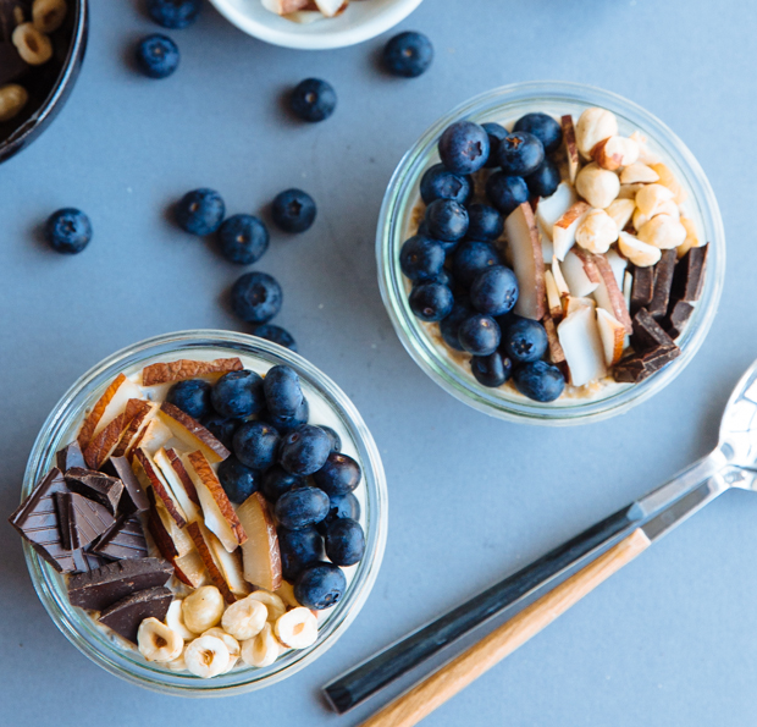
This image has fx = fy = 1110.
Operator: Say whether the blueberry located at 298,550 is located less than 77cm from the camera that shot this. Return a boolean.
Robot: true
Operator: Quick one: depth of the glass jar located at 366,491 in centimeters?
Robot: 34.8
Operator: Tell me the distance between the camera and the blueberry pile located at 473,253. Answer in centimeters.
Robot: 33.7
